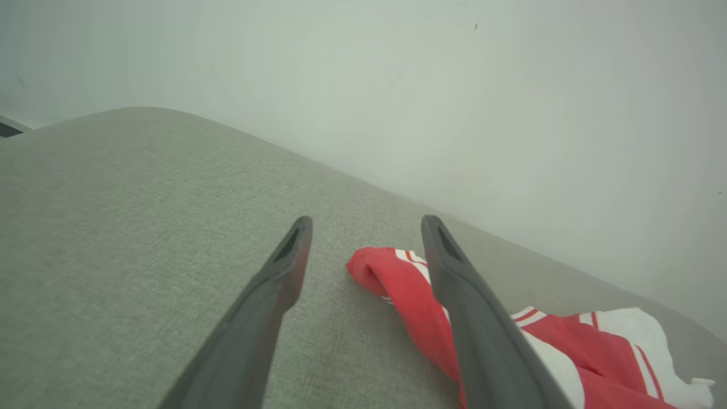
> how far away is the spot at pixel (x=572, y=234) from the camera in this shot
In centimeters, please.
It's about 55.6 cm away.
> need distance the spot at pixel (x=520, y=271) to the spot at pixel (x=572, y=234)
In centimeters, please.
Straight line: 31.7 cm.
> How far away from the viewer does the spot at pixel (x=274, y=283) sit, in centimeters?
It's roughly 7.6 cm from the lens.
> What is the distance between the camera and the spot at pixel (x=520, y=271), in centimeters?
The spot at pixel (x=520, y=271) sits about 34.4 cm away.
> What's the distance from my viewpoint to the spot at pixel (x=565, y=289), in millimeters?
Close to 350 mm.
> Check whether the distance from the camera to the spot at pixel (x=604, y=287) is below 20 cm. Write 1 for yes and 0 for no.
0
